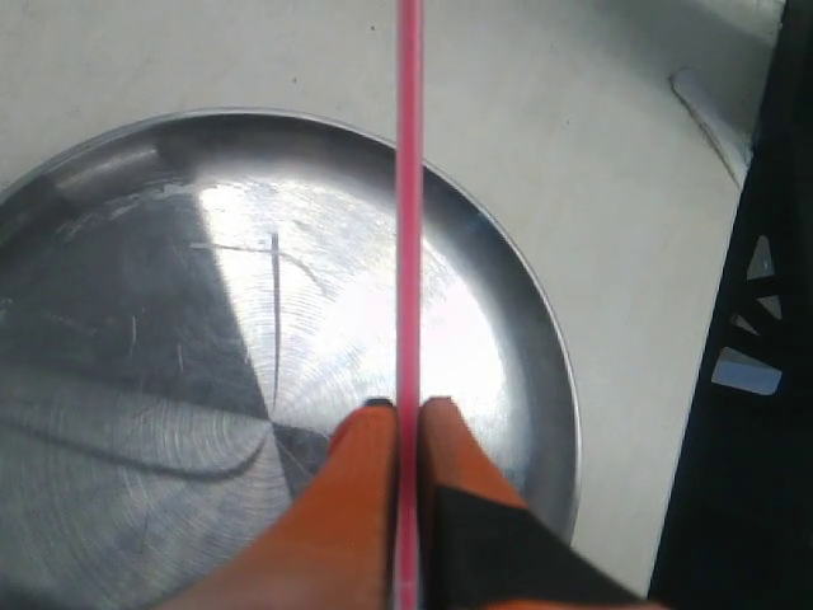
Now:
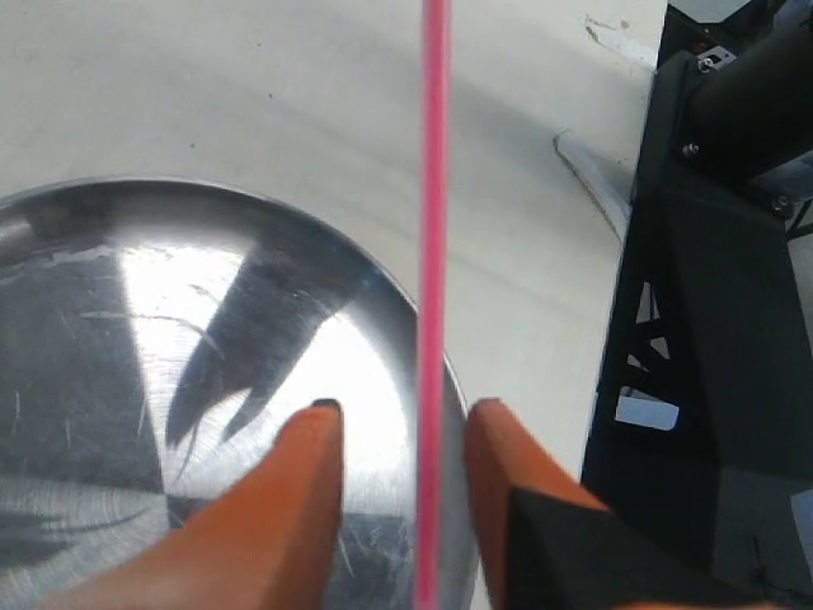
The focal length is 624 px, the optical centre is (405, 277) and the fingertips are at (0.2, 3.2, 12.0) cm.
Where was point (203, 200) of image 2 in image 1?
[304, 135]
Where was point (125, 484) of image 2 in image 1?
[233, 409]
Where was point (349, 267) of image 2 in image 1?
[453, 210]
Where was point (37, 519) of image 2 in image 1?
[153, 435]
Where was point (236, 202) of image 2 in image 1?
[336, 138]
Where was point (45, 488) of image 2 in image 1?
[160, 408]
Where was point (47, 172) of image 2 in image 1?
[158, 102]
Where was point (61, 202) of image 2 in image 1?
[170, 134]
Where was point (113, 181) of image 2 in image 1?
[218, 114]
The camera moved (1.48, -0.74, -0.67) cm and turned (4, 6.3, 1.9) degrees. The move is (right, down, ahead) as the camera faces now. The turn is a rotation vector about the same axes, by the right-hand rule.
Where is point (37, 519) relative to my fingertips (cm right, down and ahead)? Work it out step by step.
Match in image 1: (153, 435)
Lens distortion: small
With the camera's turn undone = (153, 435) rotated by (-4, -6.3, -1.9) degrees = (69, 502)
Disparity in x = 69 - 37 = 32 px
Pixels from centre = 69 - 405 = -336 px
Depth = (focal length · move right - pixels from centre · move ahead) / disparity = (624 · 1.48 - (-336) · (-0.67)) / 32 = (923.52 - 225.12) / 32 = 698.4 / 32 = 21.8 cm
Right of the camera ≈ -12.7 cm
Down from the camera ≈ 8.4 cm
From the fingertips = (right, down, depth) - fingertips = (-12.7, 8.4, 21.8) - (0.2, 3.2, 12.0) = (-12.9, 5.2, 9.8) cm
Would the fingertips close on that exact spot? no
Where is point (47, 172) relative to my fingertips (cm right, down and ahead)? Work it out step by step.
Match in image 1: (158, 102)
Lens distortion: small
With the camera's turn undone = (158, 102) rotated by (-4, -6.3, -1.9) degrees = (74, 150)
Disparity in x = 74 - 47 = 27 px
Pixels from centre = 74 - 405 = -331 px
Depth = (focal length · move right - pixels from centre · move ahead) / disparity = (624 · 1.48 - (-331) · (-0.67)) / 27 = (923.52 - 221.77) / 27 = 701.75 / 27 = 26.0 cm
Right of the camera ≈ -14.7 cm
Down from the camera ≈ -4.3 cm
From the fingertips = (right, down, depth) - fingertips = (-14.7, -4.3, 26.0) - (0.2, 3.2, 12.0) = (-14.9, -7.5, 14.0) cm
Would the fingertips close on that exact spot? no
